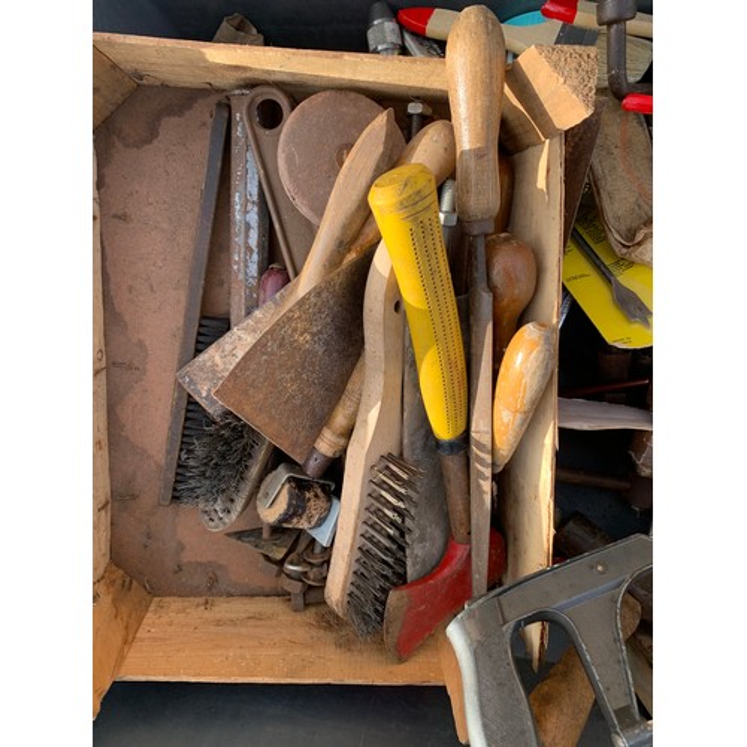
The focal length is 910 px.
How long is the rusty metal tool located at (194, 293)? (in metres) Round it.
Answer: approximately 0.29 m
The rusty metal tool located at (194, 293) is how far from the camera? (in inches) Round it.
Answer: approximately 26 in
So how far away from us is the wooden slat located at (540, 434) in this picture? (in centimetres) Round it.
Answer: approximately 58 cm
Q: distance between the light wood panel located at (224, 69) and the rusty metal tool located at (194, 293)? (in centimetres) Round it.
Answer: approximately 16 cm
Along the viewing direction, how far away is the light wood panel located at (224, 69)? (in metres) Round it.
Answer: approximately 0.62 m
